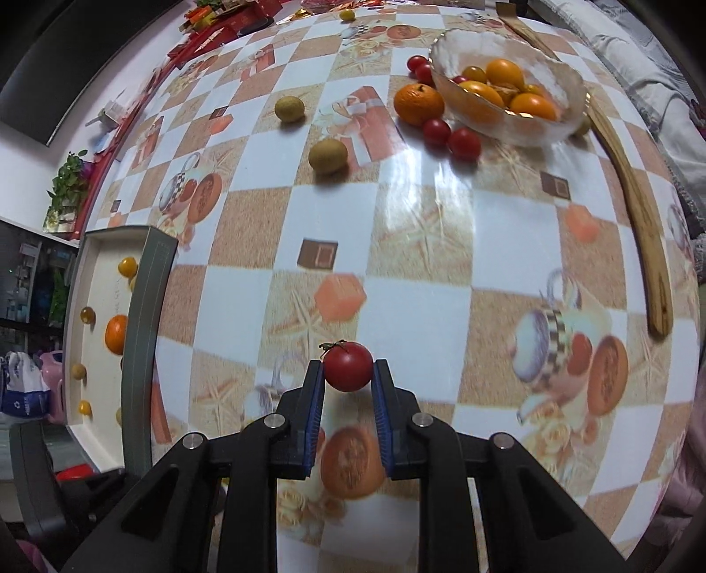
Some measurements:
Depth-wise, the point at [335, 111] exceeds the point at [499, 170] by 43 millimetres.
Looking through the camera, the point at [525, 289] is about 135 millimetres away.
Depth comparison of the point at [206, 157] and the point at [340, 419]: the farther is the point at [206, 157].
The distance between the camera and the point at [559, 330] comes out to 125 millimetres.
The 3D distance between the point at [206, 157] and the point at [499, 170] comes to 270 millimetres.
